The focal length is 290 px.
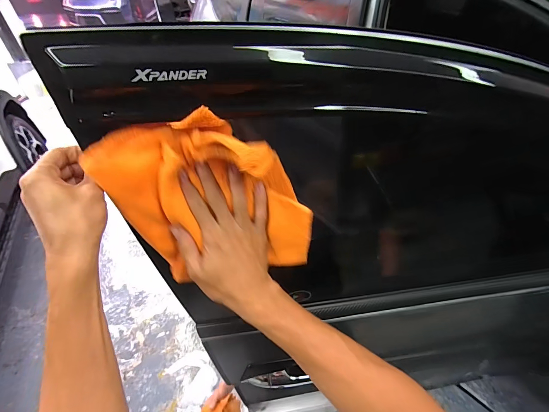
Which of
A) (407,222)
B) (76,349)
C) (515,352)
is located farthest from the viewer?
(407,222)

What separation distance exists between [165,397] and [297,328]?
151.3 cm

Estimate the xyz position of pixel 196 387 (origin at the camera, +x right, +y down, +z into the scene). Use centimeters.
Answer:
(-41.4, 96.4, 153.0)

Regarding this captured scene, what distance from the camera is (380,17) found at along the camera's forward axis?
113.6 cm

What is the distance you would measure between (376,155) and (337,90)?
55.54 inches

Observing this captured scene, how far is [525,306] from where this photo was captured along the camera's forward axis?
1271 millimetres

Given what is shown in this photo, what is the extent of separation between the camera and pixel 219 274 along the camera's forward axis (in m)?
0.35

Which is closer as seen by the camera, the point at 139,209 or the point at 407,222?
the point at 139,209

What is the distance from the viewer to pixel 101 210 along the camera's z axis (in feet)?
0.99

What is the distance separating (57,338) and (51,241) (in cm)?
8.7

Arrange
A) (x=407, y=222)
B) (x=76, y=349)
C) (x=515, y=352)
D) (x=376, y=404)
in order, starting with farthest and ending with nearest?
(x=407, y=222), (x=515, y=352), (x=376, y=404), (x=76, y=349)

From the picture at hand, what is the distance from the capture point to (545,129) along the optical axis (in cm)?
110.1

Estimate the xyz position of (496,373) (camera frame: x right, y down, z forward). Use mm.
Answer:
(1136, 859, 1477)

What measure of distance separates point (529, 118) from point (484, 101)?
0.34 m

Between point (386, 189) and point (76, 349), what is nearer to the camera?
point (76, 349)

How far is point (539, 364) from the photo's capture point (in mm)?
1277

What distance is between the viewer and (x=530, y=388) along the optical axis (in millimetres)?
1335

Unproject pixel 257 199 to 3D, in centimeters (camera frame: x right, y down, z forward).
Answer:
(-2.3, -0.8, 37.7)

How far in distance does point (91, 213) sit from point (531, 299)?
164.9 cm

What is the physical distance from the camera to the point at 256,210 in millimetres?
379

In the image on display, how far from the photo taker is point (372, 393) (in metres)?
0.32

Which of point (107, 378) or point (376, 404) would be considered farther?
point (376, 404)

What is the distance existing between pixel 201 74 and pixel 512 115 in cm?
154.0
